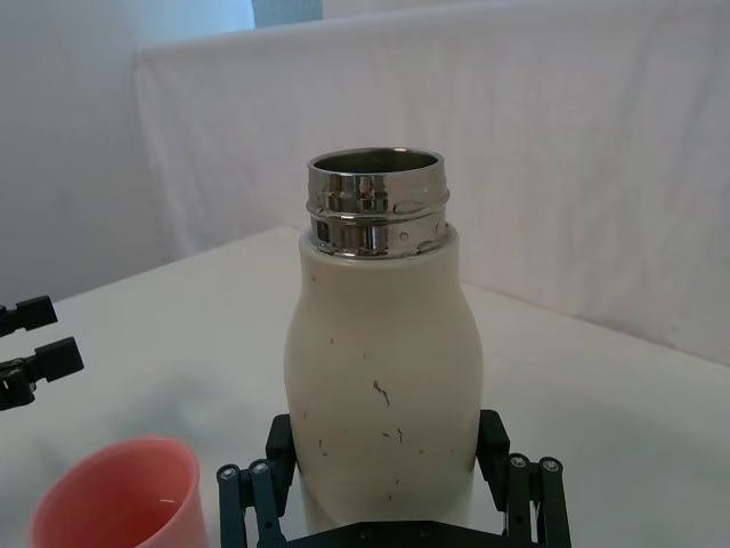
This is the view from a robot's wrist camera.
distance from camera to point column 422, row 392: 13 cm.
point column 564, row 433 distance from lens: 33 cm.
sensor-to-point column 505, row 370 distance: 40 cm.
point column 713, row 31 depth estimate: 31 cm.
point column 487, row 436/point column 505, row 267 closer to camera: Point column 487, row 436.
